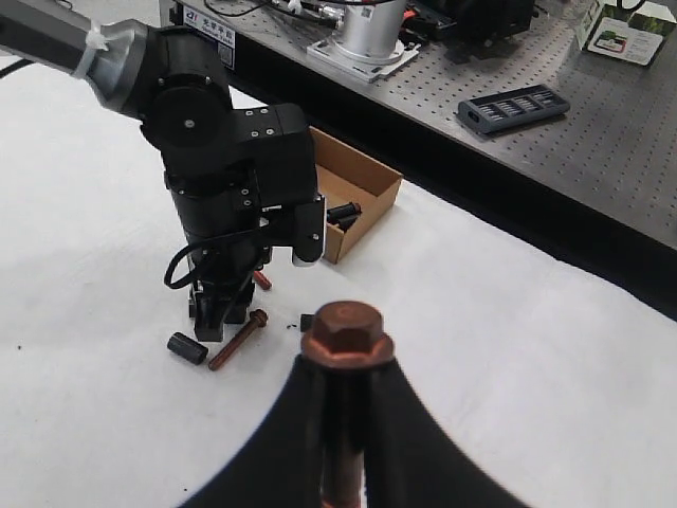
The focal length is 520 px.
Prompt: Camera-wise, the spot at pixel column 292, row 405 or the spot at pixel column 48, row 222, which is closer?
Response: the spot at pixel column 292, row 405

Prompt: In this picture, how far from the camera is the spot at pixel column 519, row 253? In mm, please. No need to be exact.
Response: approximately 675 millimeters

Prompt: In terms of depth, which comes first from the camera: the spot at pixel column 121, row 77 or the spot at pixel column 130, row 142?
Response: the spot at pixel column 121, row 77

